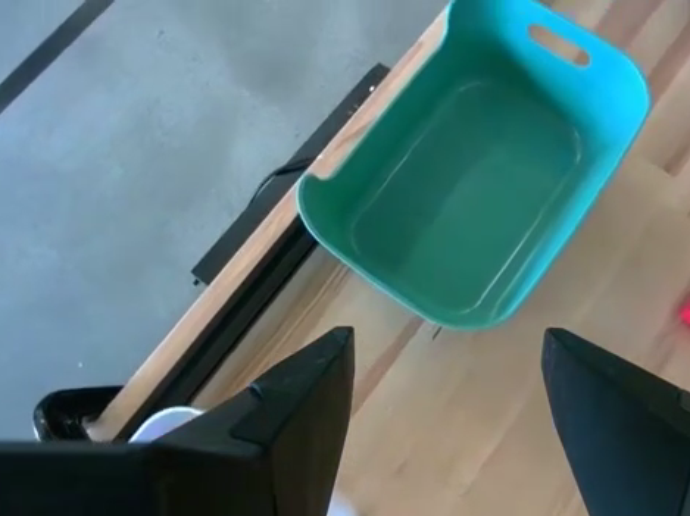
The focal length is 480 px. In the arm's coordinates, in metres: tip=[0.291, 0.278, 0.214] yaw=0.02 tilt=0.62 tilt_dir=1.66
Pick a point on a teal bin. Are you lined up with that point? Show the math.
Teal bin: at (471, 191)
Going straight down, the gripper lands at: (446, 384)
Error right in the picture: about 0.021 m
Error up in the picture: about 0.137 m
Picture right, in the arm's axes = (cos(yaw), sin(yaw)) = (cos(0.02), sin(0.02)) = (1.000, 0.020)
Picture up, in the arm's axes = (-sin(yaw), cos(yaw)) = (-0.020, 1.000)
Move = error right * picture right + error up * picture up = 0.021 * (1.000, 0.020) + 0.137 * (-0.020, 1.000) = (0.018, 0.137) m
Target = tip + move = (0.291, 0.278) + (0.018, 0.137) = (0.309, 0.415) m
Length of the move = sqrt(0.018^2 + 0.137^2) = 0.138 m
Lined up (within 0.02 m)? 0.138 >= 0.02, so no
